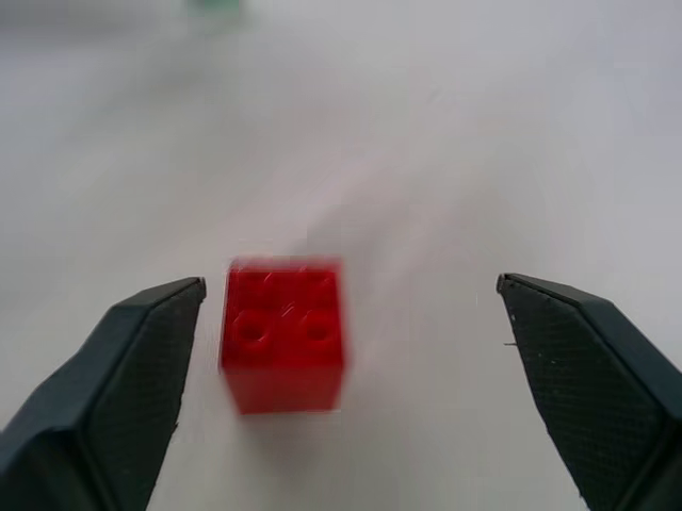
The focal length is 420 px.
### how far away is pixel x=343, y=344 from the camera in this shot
0.104 m

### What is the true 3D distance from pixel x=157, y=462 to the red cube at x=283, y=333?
0.041 m

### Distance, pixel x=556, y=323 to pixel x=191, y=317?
0.075 m

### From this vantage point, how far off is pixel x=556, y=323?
0.079 m

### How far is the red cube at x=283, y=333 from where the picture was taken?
0.105 m

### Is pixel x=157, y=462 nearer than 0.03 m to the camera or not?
No

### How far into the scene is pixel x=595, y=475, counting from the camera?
0.068 m

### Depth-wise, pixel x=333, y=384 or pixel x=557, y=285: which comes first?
Pixel x=557, y=285

